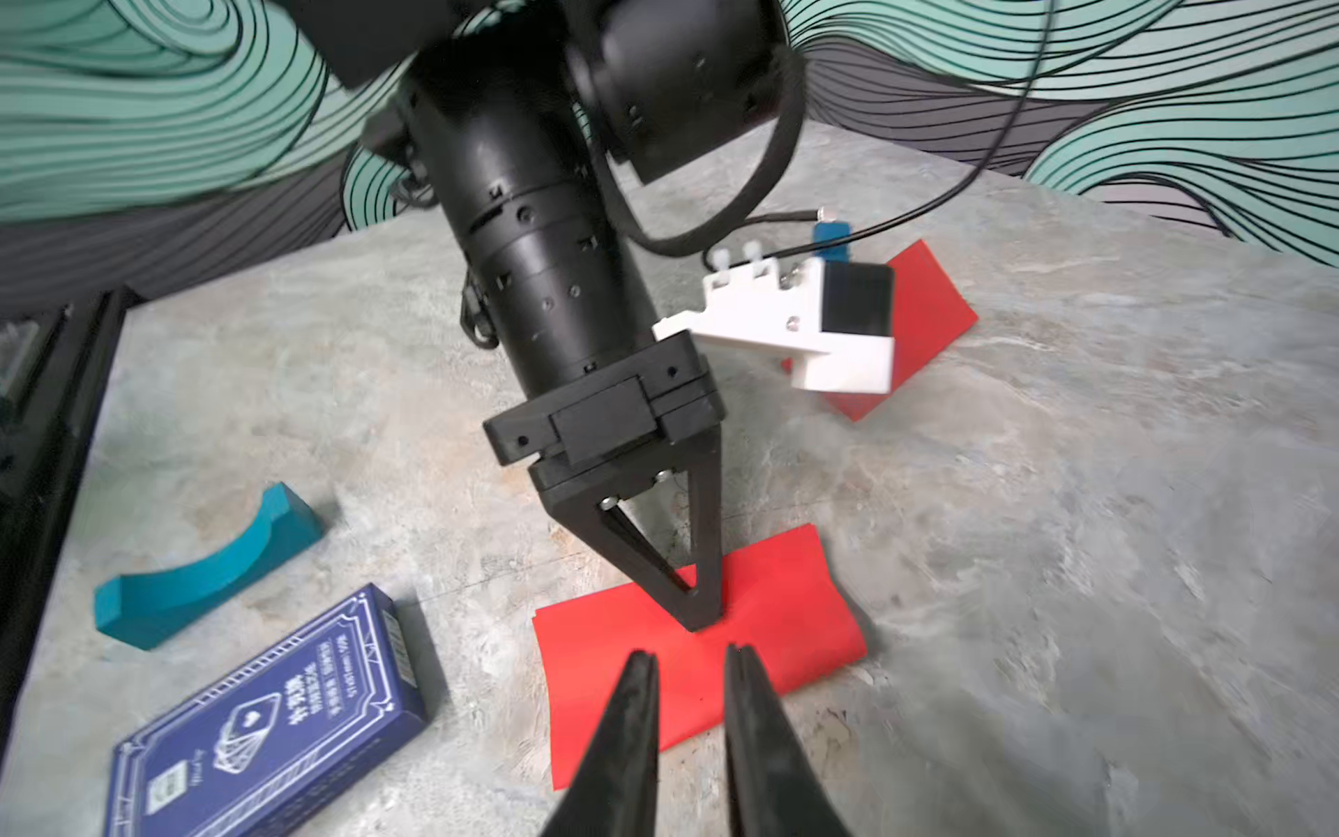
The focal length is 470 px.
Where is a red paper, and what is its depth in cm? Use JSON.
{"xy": [788, 614], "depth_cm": 18.9}
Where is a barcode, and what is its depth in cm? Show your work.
Position in the image: (392, 626)
Edge pixels: (388, 612), (409, 684)
Apparent size = √((409 − 388)² + (684 − 612)²) = 75 px
Real size ≈ 3.1 cm
Distance = focal length × real size / apparent size = 470 × 3.1 / 75 = 19.4 cm
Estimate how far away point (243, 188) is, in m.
0.48
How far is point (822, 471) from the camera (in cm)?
23.8
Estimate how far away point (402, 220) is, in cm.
51.5
